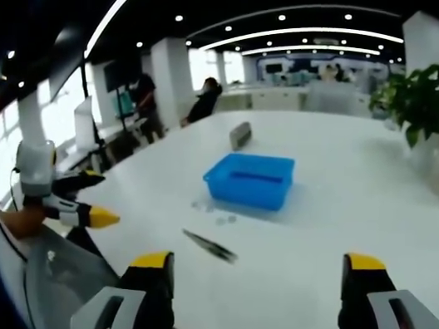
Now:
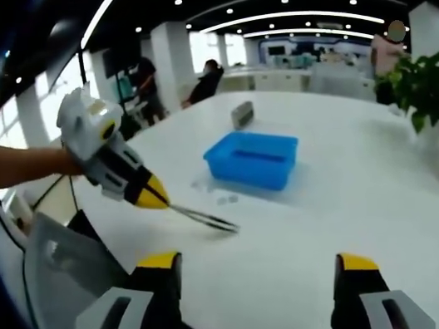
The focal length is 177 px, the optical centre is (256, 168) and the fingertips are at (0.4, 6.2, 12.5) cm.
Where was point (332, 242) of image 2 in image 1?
[329, 257]
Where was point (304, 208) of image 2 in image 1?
[301, 226]
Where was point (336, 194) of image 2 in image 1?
[331, 212]
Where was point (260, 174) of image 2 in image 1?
[258, 196]
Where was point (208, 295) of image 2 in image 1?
[208, 309]
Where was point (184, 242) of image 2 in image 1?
[183, 258]
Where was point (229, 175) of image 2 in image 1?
[228, 196]
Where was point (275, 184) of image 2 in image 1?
[272, 204]
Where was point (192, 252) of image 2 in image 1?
[192, 270]
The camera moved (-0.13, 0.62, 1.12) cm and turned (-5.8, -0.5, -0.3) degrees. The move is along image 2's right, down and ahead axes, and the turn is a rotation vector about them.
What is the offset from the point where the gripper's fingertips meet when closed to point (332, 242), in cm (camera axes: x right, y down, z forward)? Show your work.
Match in image 1: (329, 257)
Lens distortion: too large to triangulate
Depth ≈ 21.9 cm
Right of the camera ≈ 11.0 cm
Down from the camera ≈ 10.5 cm
From the fingertips = (right, down, depth) − fingertips = (11.0, 10.5, 21.9) − (0.4, 6.2, 12.5) = (10.6, 4.3, 9.4) cm
Between the fingers? no
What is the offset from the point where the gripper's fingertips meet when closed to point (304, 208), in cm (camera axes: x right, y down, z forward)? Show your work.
Match in image 1: (301, 226)
Lens distortion: small
With the camera's turn undone = (301, 226) rotated by (5.8, 0.5, 0.3) degrees = (301, 207)
Parallax in x = 301 − 304 = -3 px, too small to triangulate
Depth ≈ 28.1 cm
Right of the camera ≈ 8.1 cm
Down from the camera ≈ 6.6 cm
From the fingertips = (right, down, depth) − fingertips = (8.1, 6.6, 28.1) − (0.4, 6.2, 12.5) = (7.7, 0.4, 15.6) cm
Between the fingers? no
